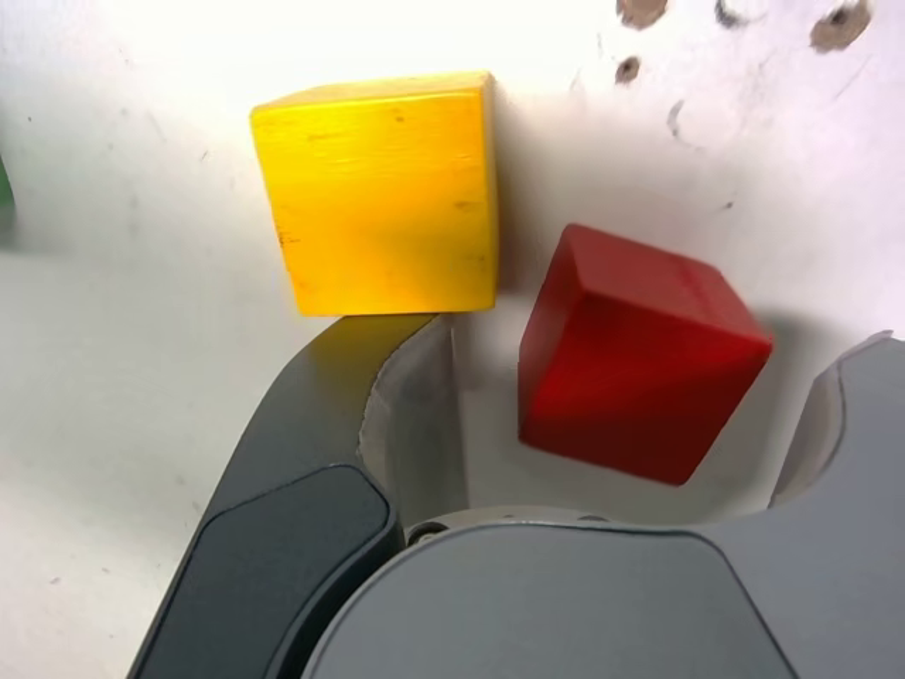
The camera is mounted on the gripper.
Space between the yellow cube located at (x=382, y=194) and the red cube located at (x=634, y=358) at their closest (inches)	0.5
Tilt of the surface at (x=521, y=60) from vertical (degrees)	90
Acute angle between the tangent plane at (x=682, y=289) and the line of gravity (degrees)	1
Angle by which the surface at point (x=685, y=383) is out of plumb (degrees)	89
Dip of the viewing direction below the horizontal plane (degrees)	60
